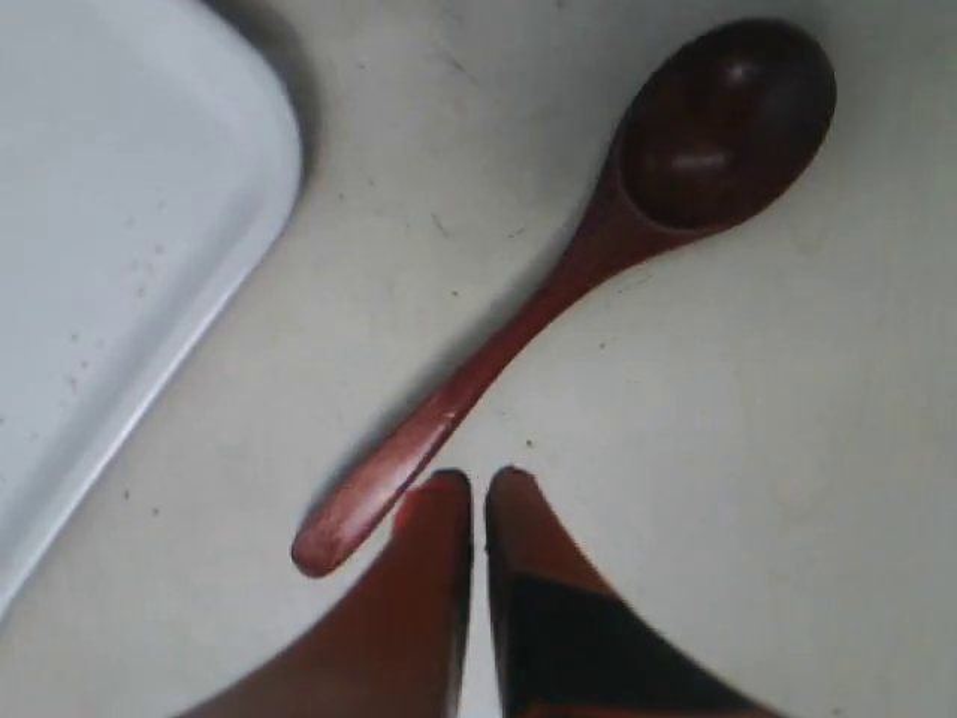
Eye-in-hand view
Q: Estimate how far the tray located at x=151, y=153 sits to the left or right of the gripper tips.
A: 8.3 centimetres to the left
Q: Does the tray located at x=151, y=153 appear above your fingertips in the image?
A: yes
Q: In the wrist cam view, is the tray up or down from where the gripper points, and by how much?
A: 4.7 centimetres up
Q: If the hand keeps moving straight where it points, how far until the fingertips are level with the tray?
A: 8.9 centimetres
